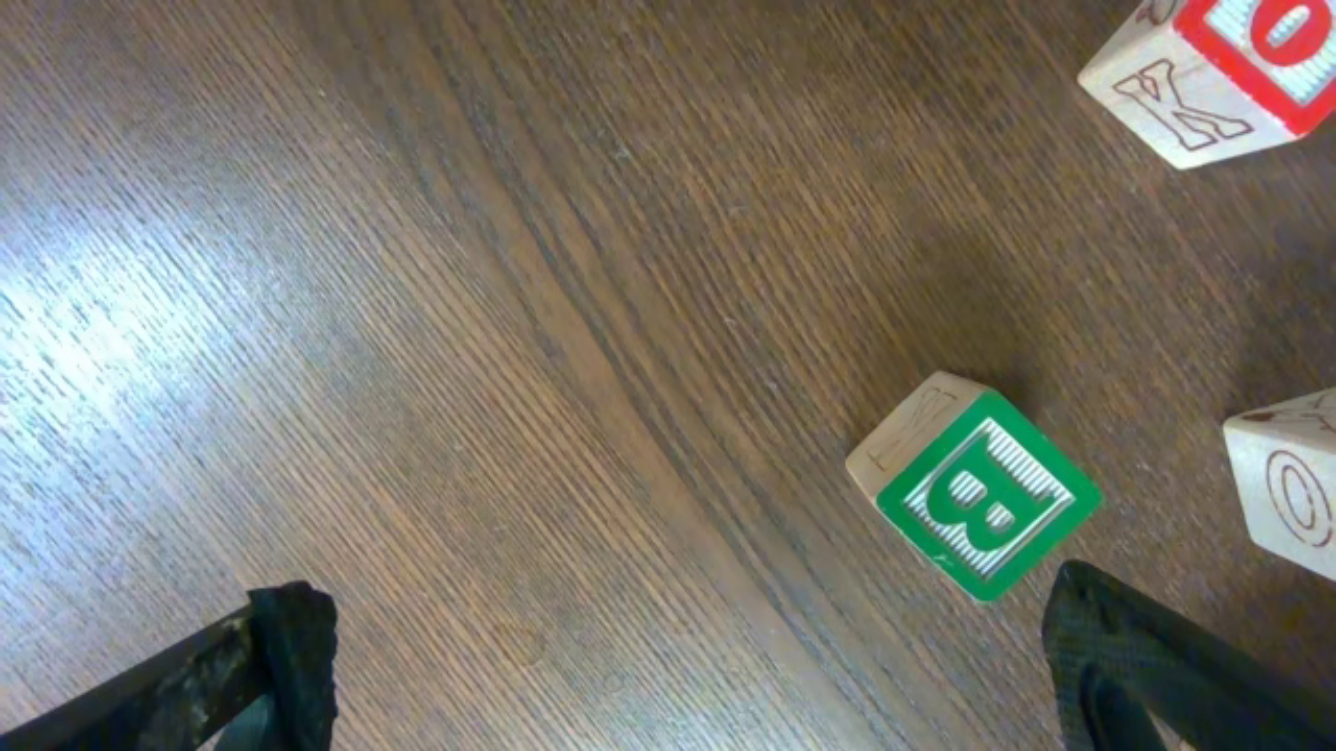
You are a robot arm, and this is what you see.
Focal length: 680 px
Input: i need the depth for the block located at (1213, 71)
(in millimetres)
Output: 145 millimetres, roughly.
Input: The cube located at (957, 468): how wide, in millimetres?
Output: The cube located at (957, 468): about 49 millimetres.
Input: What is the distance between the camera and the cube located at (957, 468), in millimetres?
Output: 157 millimetres.
